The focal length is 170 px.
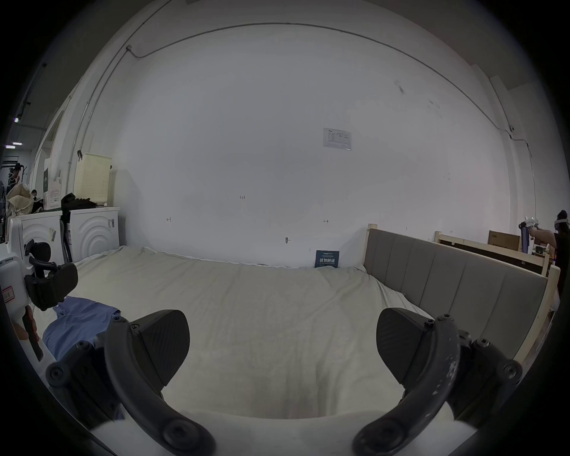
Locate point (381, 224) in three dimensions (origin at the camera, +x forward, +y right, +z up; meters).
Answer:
(1.197, 0.765, 0.033)

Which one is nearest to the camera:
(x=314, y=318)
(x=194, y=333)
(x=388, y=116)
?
(x=194, y=333)

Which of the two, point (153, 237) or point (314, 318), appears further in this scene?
point (153, 237)

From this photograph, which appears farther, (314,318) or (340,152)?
(340,152)

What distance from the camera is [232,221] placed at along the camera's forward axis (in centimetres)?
118.9

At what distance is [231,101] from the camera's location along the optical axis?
1082mm

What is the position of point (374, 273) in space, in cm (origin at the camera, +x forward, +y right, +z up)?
(92.7, 55.2, -27.9)

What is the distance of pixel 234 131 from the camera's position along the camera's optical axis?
1.115 meters

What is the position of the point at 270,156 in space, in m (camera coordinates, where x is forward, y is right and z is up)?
(1.142, -0.108, 0.517)

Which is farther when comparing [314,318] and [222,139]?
[222,139]

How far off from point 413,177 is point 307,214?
1030 mm

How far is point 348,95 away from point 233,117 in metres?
0.983

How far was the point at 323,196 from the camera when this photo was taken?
3.858ft

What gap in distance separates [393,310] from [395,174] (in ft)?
4.796

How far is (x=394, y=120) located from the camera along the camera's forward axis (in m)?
1.098

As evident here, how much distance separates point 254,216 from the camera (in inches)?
46.73

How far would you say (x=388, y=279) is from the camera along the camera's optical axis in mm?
767

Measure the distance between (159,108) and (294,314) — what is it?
2.032m

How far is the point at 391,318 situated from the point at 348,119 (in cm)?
145.5

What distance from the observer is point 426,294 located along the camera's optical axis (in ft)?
1.554

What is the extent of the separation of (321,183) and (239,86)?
1.100 metres

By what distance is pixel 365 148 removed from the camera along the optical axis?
1.135 m

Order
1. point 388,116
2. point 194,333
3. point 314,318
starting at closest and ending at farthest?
point 194,333 → point 314,318 → point 388,116
